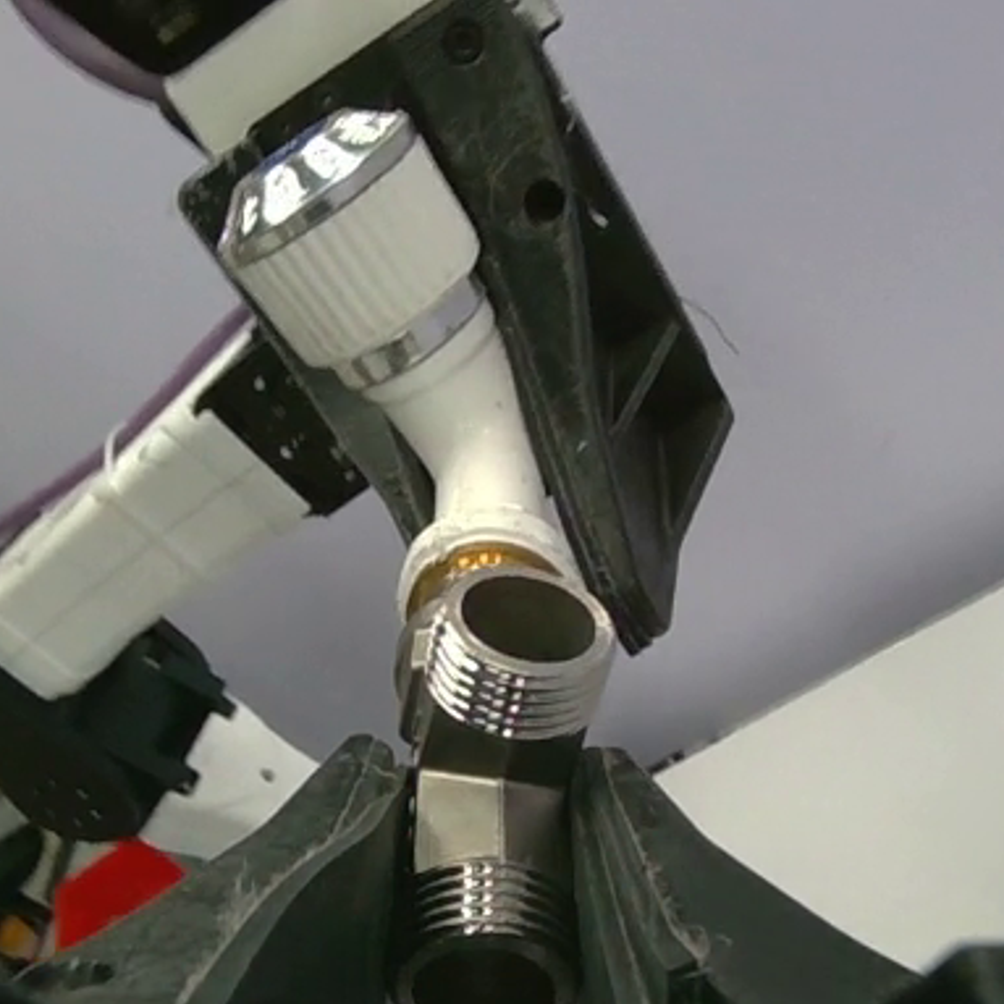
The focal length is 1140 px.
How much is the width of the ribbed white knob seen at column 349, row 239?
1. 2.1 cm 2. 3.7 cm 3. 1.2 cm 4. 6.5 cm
2
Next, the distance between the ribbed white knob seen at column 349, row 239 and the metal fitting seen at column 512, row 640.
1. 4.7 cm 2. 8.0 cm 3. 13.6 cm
2
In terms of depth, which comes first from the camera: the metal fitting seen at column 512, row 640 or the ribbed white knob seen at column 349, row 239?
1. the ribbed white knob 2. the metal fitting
2
